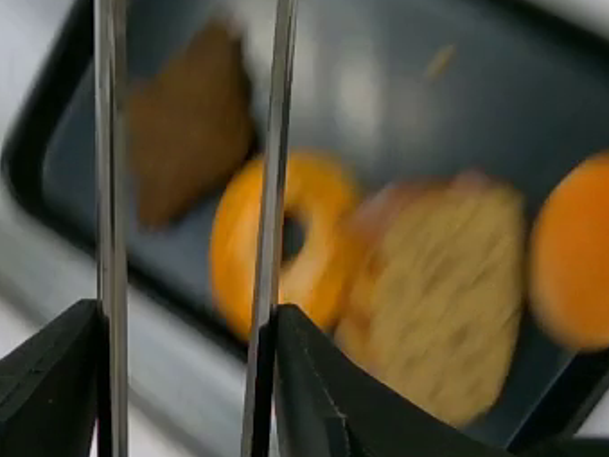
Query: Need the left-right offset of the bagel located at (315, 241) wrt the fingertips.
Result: 5.5 centimetres right
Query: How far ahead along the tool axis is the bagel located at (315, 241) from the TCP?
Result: about 14.1 centimetres
